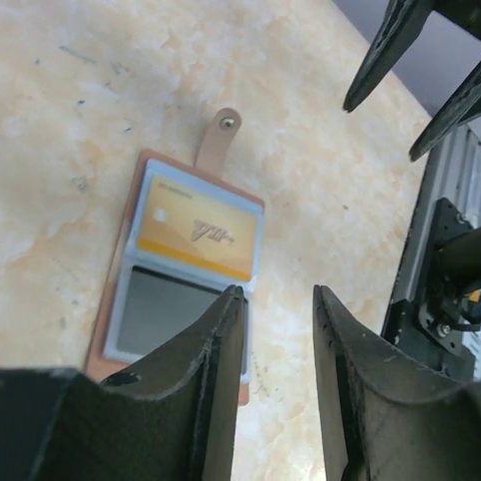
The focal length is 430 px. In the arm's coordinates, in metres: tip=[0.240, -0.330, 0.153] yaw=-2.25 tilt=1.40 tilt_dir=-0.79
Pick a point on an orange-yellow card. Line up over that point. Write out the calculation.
Orange-yellow card: at (196, 232)
Where the gripper would land: (144, 368)
Error right in the image ≈ 0.018 m
Error up in the image ≈ 0.091 m
Image right, in the arm's axes = (cos(yaw), sin(yaw)) = (cos(-2.25), sin(-2.25)) = (-0.628, -0.778)
Image up, in the arm's axes = (-sin(yaw), cos(yaw)) = (0.778, -0.628)
Move = error right * image right + error up * image up = 0.018 * (-0.628, -0.778) + 0.091 * (0.778, -0.628) = (0.059, -0.071) m
Target = tip + move = (0.240, -0.330) + (0.059, -0.071) = (0.299, -0.401) m
Length of the move = sqrt(0.059^2 + (-0.071)^2) = 0.092 m
Lined up to begin with (within 0.02 m)? 0.092 >= 0.02, so no
